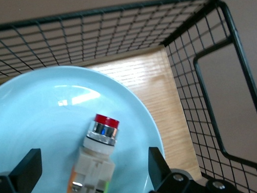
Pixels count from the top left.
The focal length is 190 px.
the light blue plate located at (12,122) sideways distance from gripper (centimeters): 9 to the left
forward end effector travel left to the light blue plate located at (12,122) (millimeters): 33
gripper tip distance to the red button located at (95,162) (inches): 1
